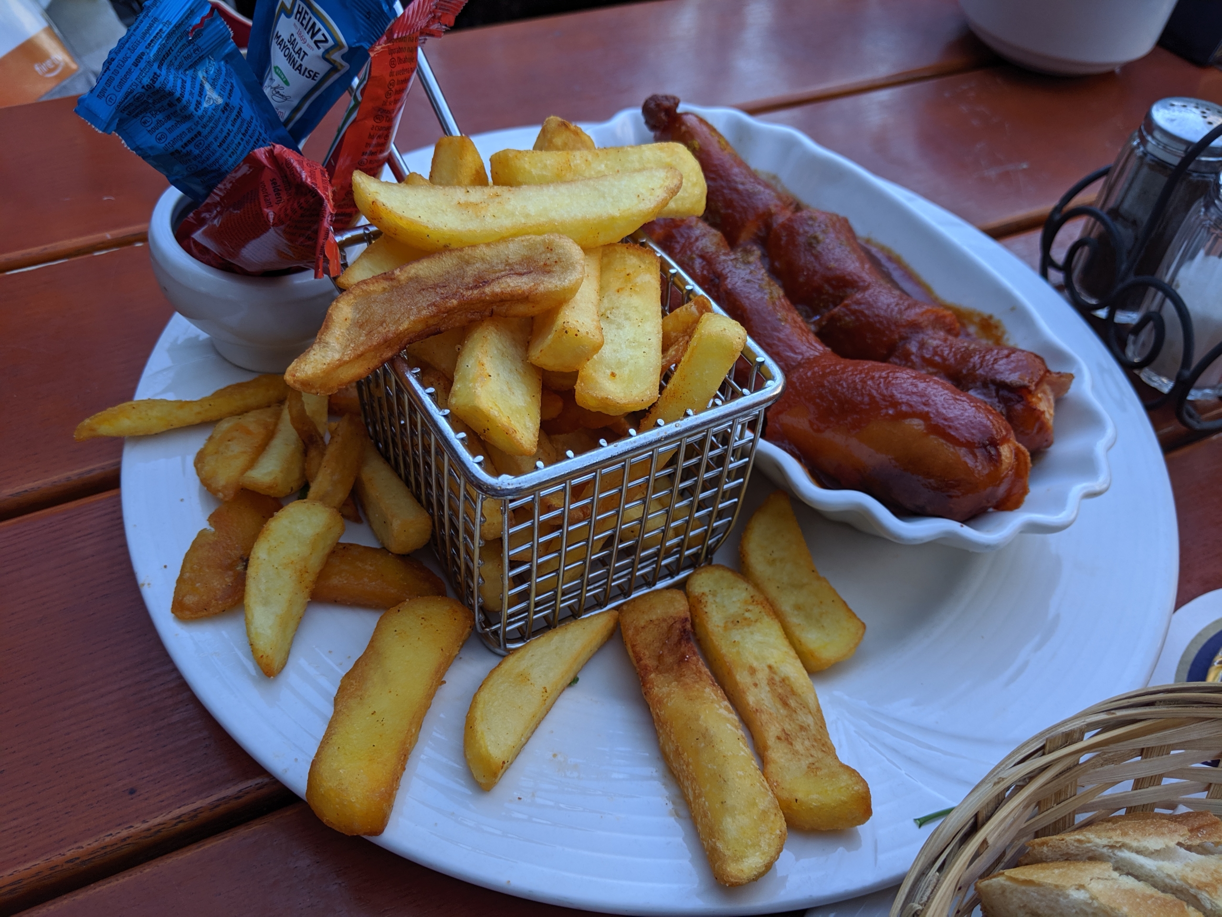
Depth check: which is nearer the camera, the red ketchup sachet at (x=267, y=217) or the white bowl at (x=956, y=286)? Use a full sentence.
Of the two, the red ketchup sachet at (x=267, y=217) and the white bowl at (x=956, y=286), the one nearest the camera is the red ketchup sachet.

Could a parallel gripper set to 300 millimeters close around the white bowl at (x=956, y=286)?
Yes.

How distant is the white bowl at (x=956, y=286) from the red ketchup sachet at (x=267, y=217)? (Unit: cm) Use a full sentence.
The straight-line distance between the red ketchup sachet at (x=267, y=217) and the white bowl at (x=956, y=286) is 24.9 centimeters.

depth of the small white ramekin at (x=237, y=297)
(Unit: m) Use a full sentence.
The small white ramekin at (x=237, y=297) is at a depth of 0.326 meters.

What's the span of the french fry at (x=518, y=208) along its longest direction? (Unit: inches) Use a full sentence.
The longest visible dimension of the french fry at (x=518, y=208) is 3.2 inches.

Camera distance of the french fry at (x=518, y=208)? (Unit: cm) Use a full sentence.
Along the camera's viewing axis, the french fry at (x=518, y=208) is 29.2 centimeters out.

